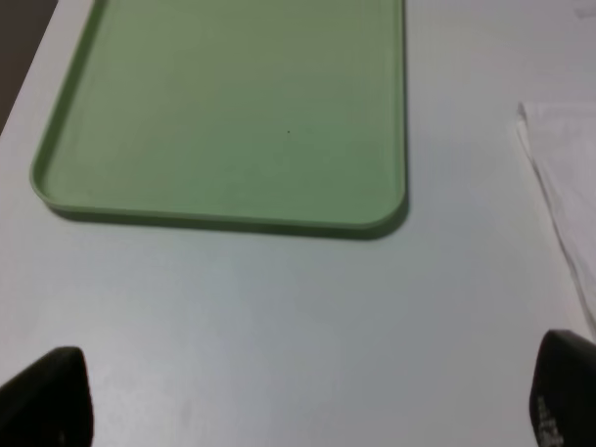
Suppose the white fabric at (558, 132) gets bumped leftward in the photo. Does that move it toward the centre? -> yes
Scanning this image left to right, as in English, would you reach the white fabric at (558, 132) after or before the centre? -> after
